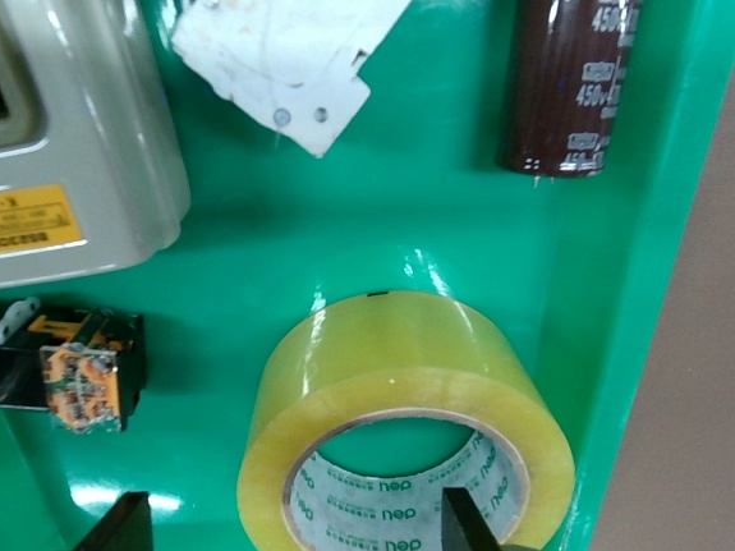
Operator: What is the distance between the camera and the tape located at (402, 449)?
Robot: approximately 21.7 cm
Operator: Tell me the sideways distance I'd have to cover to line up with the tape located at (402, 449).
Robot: right by 4.2 cm
